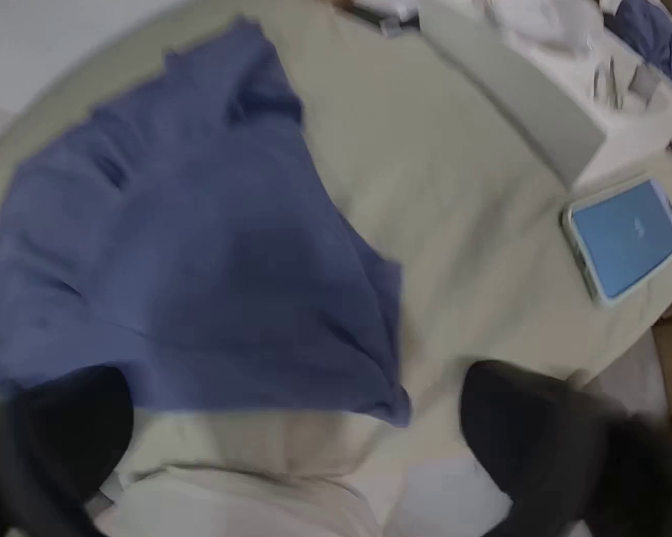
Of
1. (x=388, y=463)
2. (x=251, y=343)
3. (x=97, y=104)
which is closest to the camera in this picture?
(x=388, y=463)

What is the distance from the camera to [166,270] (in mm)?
197

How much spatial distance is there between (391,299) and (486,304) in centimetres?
5.8

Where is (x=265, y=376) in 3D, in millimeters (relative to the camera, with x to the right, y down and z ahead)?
(-40, 65, 164)

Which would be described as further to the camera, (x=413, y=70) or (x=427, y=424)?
(x=413, y=70)

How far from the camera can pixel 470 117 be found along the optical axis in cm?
21.4

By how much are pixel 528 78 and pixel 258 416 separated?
0.306 m

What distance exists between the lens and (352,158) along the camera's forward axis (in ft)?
0.695

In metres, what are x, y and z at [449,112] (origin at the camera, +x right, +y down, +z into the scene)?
(0.103, -0.129, 0.219)

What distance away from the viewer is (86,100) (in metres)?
0.361

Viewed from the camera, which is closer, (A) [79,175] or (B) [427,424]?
(B) [427,424]

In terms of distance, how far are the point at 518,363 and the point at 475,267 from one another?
64mm

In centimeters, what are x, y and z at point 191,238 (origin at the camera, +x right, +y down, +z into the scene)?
(-11.0, -2.1, 20.4)

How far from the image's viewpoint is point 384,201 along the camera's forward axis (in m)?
0.195

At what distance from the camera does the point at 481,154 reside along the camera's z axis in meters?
0.199

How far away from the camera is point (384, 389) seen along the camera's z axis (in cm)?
15.3

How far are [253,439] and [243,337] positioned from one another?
6.5 cm

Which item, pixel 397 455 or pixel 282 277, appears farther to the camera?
pixel 282 277

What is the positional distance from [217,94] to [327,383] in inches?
11.24

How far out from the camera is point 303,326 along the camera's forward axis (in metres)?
0.173

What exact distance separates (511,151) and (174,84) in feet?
1.230

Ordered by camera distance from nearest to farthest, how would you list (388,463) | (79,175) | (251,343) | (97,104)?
(388,463), (251,343), (79,175), (97,104)

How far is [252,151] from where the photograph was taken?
0.746 feet
